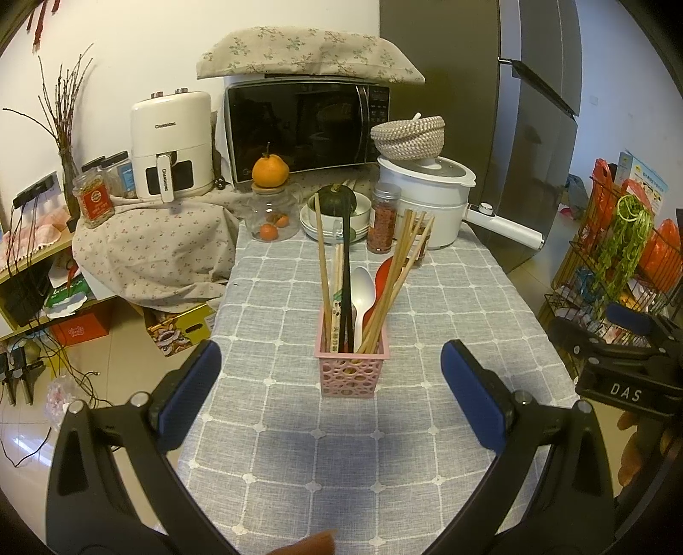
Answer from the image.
**Between the white spoon at <364, 295> and pixel <302, 169>, what's the distance?
(A) 205 centimeters (B) 47 centimeters (C) 98 centimeters**
B

**How far into the scene is the pink perforated holder at <352, 370>, counting from the camera?
(A) 50 centimeters (B) 27 centimeters**
B

**Distance of pixel <239, 61> from camera < 18 centimeters?
(A) No (B) Yes**
A

**From the camera, how far is the orange at <270, 171>?
(A) 109 centimeters (B) 51 centimeters**
B

**Let me know the depth of the microwave at <307, 128>.
(A) 169 centimeters (B) 35 centimeters (C) 59 centimeters (D) 100 centimeters**
C

**Measure the straight-line distance from the microwave at <307, 128> to the grey checked tablecloth at <299, 448>.
(A) 111 centimeters (B) 38 centimeters (C) 22 centimeters (D) 65 centimeters**
D

